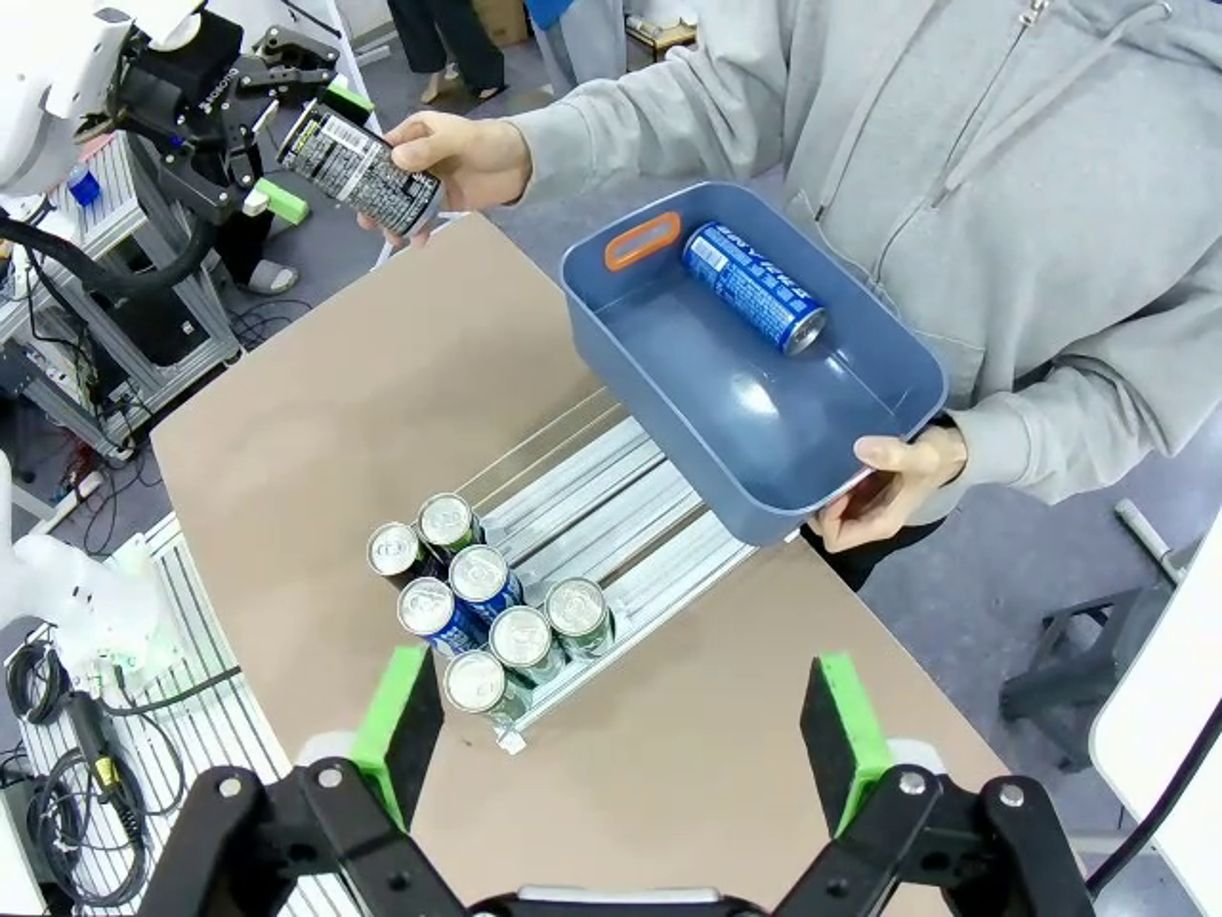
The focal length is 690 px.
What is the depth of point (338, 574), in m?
0.741
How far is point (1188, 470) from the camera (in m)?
1.647
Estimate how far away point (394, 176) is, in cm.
41.0
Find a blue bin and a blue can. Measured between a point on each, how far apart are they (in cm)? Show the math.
Blue bin: pixel (757, 425), depth ≈ 55.9 cm
Blue can: pixel (485, 583), depth ≈ 57.8 cm
Difference across the image ≈ 26.4 cm
Depth difference = 57.8 - 55.9 = 1.9 cm
Distance = √(difference across the image² + depth difference²) = √(26.4² + 1.9²) = 26.5 cm
